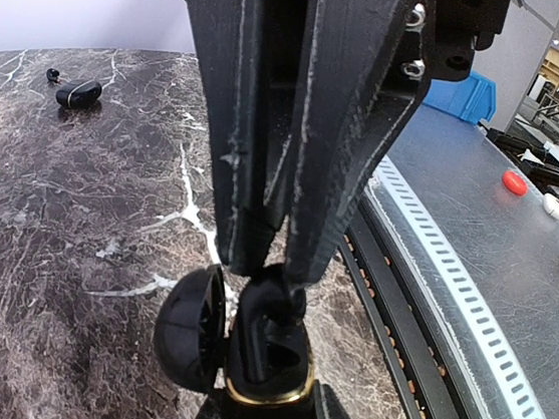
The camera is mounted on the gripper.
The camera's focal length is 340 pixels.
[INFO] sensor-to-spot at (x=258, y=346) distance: 0.08 m
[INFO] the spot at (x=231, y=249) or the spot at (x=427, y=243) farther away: the spot at (x=427, y=243)
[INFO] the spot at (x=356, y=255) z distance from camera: 0.27 m
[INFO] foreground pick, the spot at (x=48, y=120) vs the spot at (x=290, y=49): the spot at (x=290, y=49)
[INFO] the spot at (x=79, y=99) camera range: 0.32 m
